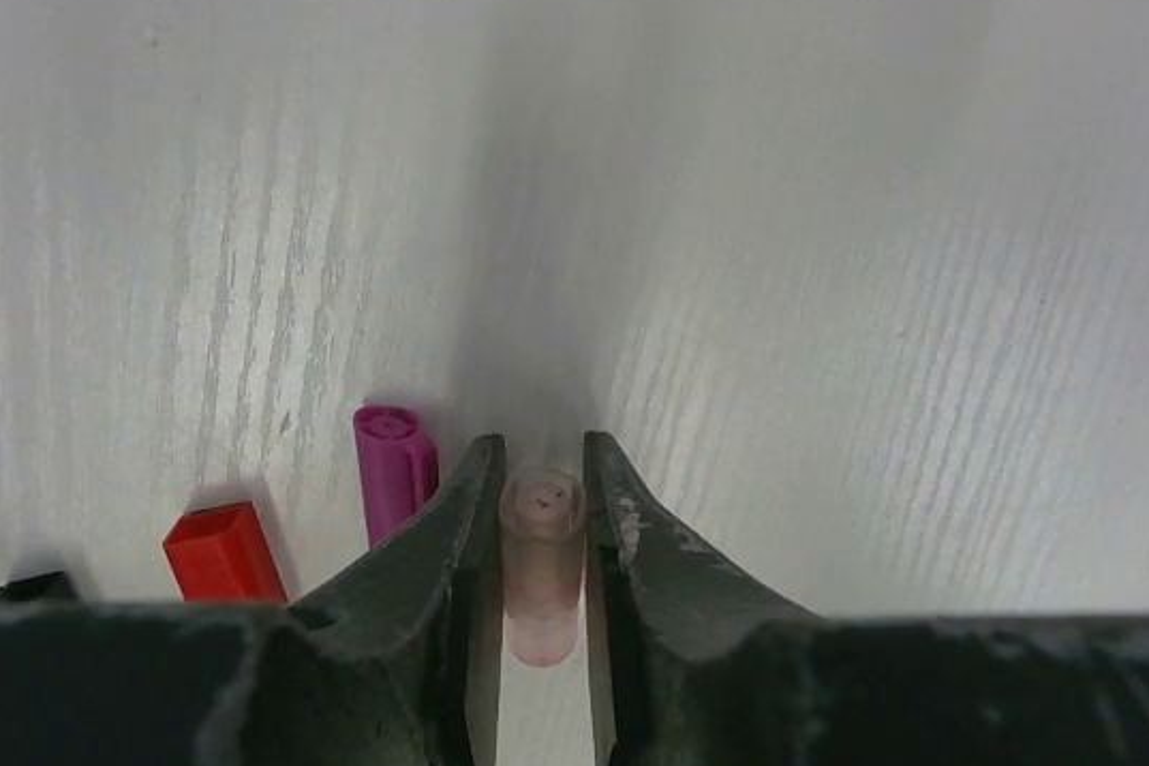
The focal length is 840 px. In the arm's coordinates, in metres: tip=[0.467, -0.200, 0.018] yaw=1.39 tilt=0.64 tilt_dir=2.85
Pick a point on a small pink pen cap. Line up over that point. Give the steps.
Small pink pen cap: pixel (399, 456)
Going straight down, the gripper lands at: (542, 450)
Error right in the picture ≈ -0.024 m
Error up in the picture ≈ 0.004 m
Picture right, in the arm's axes = (cos(yaw), sin(yaw)) = (cos(1.39), sin(1.39)) = (0.180, 0.984)
Picture up, in the arm's axes = (-sin(yaw), cos(yaw)) = (-0.984, 0.180)
Move = error right × picture right + error up × picture up = -0.024 × (0.180, 0.984) + 0.004 × (-0.984, 0.180) = (-0.008, -0.023) m
Target = tip + move = (0.467, -0.200) + (-0.008, -0.023) = (0.459, -0.223) m
Length of the move = √((-0.008)² + (-0.023)²) = 0.024 m
Already lined up (within 0.02 m)? 0.024 ≥ 0.02, so no
